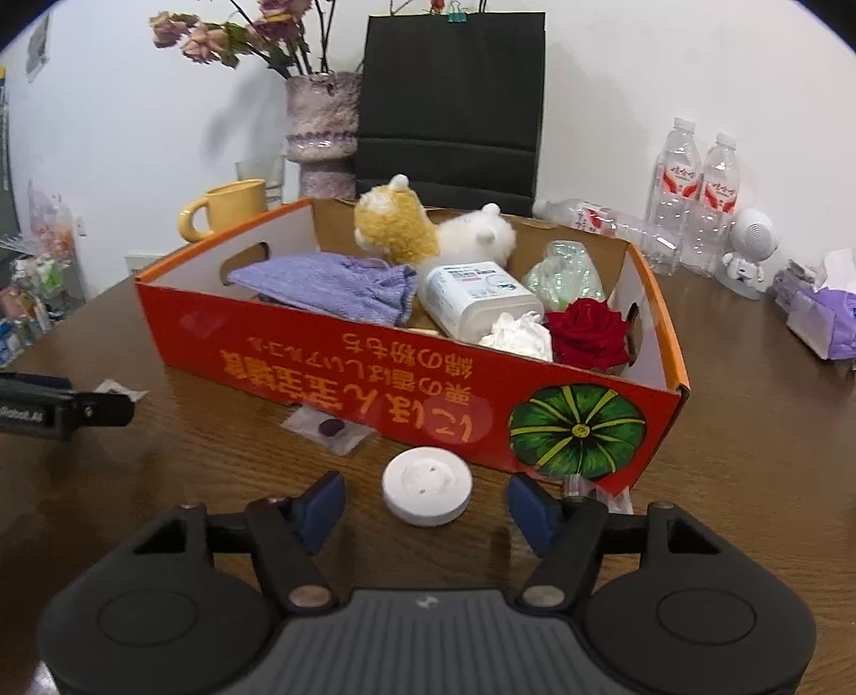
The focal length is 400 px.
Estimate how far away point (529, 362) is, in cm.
14.9
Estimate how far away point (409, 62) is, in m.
0.41
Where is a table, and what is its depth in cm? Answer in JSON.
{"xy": [749, 428], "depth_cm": 22.3}
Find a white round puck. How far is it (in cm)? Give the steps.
Position in the image: (427, 485)
Edge pixels: (381, 487), (473, 487)
Apparent size = 473 − 381 = 92 px
Actual size ≈ 4.1 cm
Depth = focal length × actual size ÷ apparent size = 400 × 4.1 ÷ 92 = 17.8 cm
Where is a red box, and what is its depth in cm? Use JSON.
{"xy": [375, 385], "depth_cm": 18.6}
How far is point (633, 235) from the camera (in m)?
0.45
